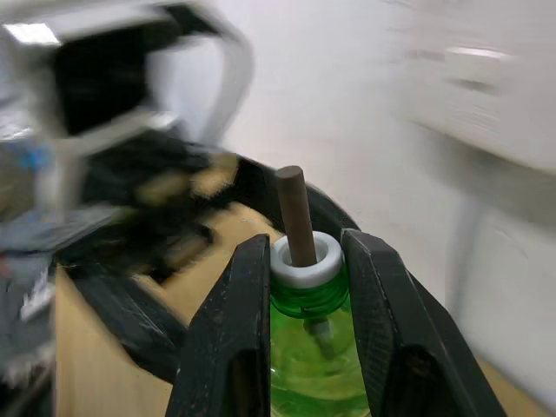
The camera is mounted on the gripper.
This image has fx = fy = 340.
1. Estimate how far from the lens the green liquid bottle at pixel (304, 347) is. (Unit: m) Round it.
It's about 0.09 meters away.
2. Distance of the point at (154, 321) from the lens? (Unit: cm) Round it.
10 centimeters.
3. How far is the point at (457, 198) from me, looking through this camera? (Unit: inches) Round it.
Looks like 10 inches.
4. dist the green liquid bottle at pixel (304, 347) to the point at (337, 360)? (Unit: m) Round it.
My estimate is 0.01 meters.
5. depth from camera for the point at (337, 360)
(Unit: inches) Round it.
About 4 inches.
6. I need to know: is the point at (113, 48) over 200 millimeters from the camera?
Nope.
